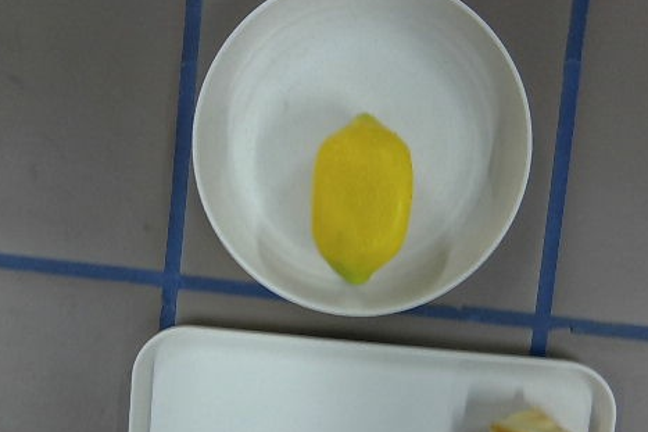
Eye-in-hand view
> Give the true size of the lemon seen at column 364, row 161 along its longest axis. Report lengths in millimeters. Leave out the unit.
97
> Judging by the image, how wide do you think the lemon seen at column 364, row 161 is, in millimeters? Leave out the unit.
54
